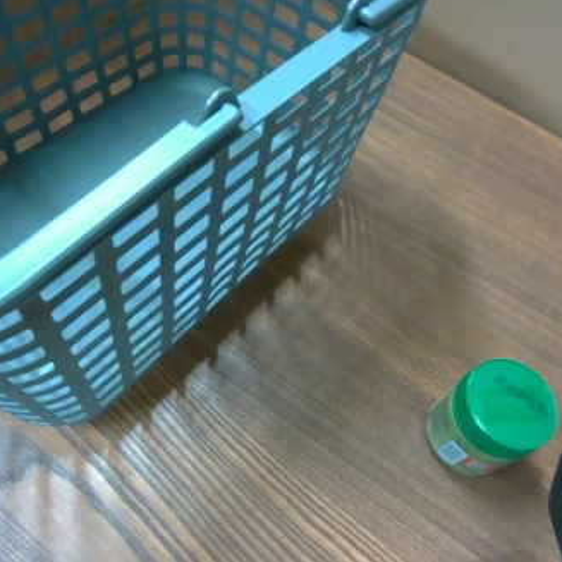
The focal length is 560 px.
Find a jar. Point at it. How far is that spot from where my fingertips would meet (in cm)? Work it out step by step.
Where the fingertips would meet: pixel (269, 480), depth ≈ 9.5 cm
Jar: pixel (492, 420), depth ≈ 37.1 cm
Ahead = object depth - fingertip depth = 37.1 - 9.5 = 27.6 cm
Right of the fingertips ≈ 14.6 cm
Down from the fingertips ≈ 5.8 cm
Distance = √(ahead² + right² + down²) = √(27.6² + 14.6² + 5.8²) = 31.8 cm
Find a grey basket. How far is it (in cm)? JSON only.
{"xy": [35, 150], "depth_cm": 52.6}
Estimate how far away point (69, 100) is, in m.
0.529
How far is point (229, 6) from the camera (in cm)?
52.0
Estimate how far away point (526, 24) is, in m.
0.601
